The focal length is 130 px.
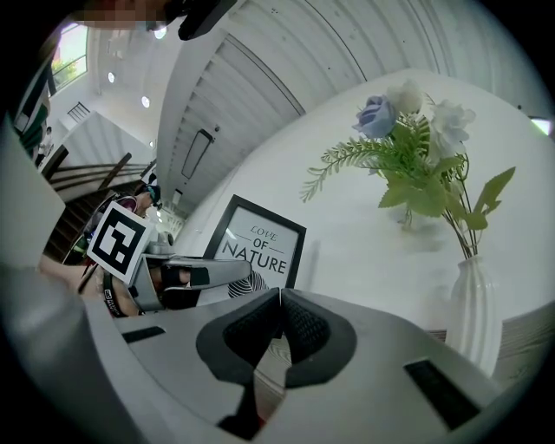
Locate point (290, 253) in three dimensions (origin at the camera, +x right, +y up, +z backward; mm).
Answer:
(21, -57, -226)

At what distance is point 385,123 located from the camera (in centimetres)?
7.0

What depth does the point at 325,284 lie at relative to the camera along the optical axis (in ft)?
0.692

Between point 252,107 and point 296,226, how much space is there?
166.6cm

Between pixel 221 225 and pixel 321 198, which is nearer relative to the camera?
pixel 221 225

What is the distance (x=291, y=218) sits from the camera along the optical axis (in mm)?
374

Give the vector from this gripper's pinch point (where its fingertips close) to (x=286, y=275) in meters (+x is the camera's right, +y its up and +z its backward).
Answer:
(0.020, -0.037, -0.102)

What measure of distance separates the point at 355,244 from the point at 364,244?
0.016m

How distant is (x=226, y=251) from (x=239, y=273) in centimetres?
4.2

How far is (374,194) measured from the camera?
235 millimetres

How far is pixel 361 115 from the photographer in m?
0.084

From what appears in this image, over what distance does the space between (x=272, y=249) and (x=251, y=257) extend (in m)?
0.039

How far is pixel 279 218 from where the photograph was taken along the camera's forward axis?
0.240 meters

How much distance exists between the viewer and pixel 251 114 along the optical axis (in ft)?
4.201

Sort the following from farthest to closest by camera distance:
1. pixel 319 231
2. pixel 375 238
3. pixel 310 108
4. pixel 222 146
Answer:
pixel 222 146 → pixel 310 108 → pixel 319 231 → pixel 375 238

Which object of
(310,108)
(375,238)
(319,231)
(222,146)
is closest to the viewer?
(375,238)

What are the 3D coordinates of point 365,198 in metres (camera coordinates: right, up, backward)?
(0.184, 0.049, -0.246)

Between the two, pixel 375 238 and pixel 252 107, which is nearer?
pixel 375 238

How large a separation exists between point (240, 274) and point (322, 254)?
0.162 meters

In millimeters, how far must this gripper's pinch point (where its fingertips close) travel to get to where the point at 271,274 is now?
98

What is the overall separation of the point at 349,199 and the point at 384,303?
0.216 metres

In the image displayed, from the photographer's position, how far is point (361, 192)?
0.261 metres

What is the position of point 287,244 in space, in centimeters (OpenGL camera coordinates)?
(1.5, -4.2, -22.9)

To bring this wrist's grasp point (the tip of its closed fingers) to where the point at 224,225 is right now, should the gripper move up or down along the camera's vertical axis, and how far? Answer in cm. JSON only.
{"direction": "up", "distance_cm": 4.6}

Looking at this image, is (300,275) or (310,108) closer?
(300,275)

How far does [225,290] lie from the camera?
6.34 inches

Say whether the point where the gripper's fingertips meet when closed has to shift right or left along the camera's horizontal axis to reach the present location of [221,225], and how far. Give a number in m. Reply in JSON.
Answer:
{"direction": "left", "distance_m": 0.082}
